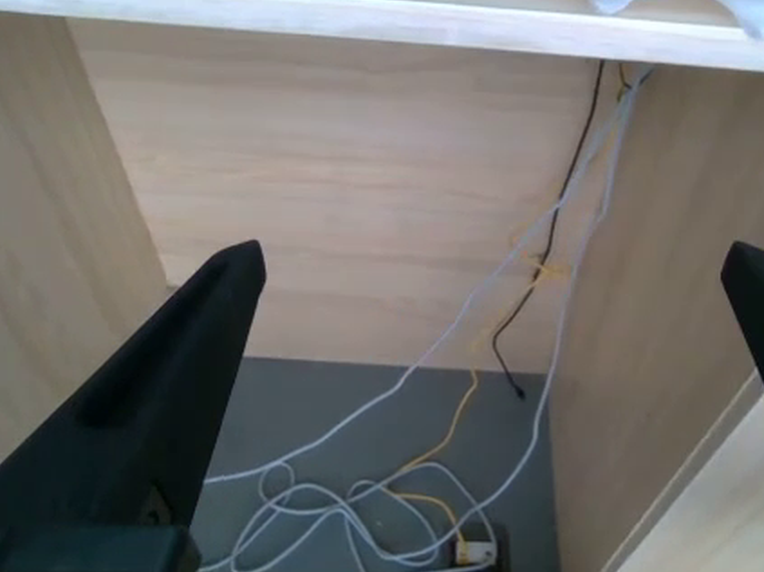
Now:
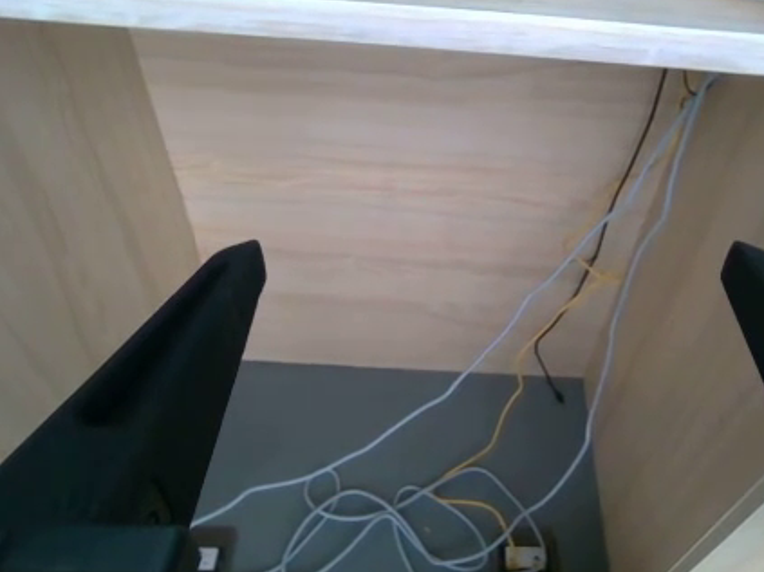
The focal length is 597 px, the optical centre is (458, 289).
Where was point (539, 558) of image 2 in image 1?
[490, 553]
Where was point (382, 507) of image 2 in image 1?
[334, 501]
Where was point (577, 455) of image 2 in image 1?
[527, 450]
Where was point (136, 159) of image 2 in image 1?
[77, 151]
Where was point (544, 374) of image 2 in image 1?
[503, 370]
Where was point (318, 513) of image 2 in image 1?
[270, 506]
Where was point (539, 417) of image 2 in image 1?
[497, 413]
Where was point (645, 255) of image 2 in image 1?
[593, 250]
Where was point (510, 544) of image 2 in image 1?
[459, 538]
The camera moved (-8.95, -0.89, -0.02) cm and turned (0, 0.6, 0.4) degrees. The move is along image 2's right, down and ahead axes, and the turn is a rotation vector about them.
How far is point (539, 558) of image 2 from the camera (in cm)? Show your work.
In image 1: (490, 553)
Lens distortion: small
With the camera's turn undone = (490, 553) rotated by (0, -0.6, -0.4) degrees = (486, 553)
Parallax in x = 486 - 539 = -53 px
Pixels from centre = 486 - 458 = 28 px
Depth = (focal length * move right - pixels from centre * move ahead) / parallax = (597 * (-8.95) - 28 * (-0.02)) / (-53) = (-5343.15 - (-0.56)) / (-53) = -5342.59 / (-53) = 100.8 cm
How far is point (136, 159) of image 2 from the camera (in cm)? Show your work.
In image 1: (77, 151)
Lens distortion: small
With the camera's turn undone = (77, 151) rotated by (0, -0.6, -0.4) degrees = (67, 153)
Parallax in x = 67 - 136 = -69 px
Pixels from centre = 67 - 458 = -391 px
Depth = (focal length * move right - pixels from centre * move ahead) / parallax = (597 * (-8.95) - (-391) * (-0.02)) / (-69) = (-5343.15 - 7.82) / (-69) = -5350.97 / (-69) = 77.6 cm
